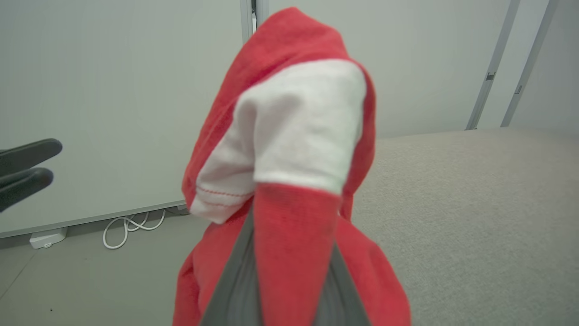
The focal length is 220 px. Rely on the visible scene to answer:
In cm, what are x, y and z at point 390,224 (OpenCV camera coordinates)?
(13.9, 8.3, 29.4)

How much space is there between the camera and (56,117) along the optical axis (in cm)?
57.0

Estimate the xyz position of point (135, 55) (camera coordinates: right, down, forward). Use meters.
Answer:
(-0.400, -0.283, 0.569)

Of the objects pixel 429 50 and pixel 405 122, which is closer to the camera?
pixel 429 50

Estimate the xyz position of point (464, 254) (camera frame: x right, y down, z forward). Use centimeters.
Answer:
(21.1, 10.9, 25.4)

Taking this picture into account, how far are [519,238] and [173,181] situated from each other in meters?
0.856

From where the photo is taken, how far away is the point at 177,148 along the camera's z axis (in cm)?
71.8

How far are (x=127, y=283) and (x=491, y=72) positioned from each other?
5.287 ft

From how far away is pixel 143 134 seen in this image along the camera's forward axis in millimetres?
664

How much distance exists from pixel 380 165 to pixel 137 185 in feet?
2.448

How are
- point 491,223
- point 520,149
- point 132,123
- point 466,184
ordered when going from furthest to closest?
point 132,123, point 520,149, point 466,184, point 491,223

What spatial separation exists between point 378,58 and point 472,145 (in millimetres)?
436

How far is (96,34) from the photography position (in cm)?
52.2

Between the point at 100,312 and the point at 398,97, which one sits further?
the point at 398,97

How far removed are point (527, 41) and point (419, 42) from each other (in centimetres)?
48.9

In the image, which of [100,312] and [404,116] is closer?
[100,312]

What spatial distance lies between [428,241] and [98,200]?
0.906m

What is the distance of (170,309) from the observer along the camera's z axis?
1.804 feet

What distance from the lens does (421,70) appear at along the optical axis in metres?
0.854

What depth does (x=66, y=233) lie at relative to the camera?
0.759 metres

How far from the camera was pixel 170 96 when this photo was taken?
642mm

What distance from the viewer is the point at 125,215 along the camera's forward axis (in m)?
0.761

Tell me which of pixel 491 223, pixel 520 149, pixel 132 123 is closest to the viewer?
pixel 491 223
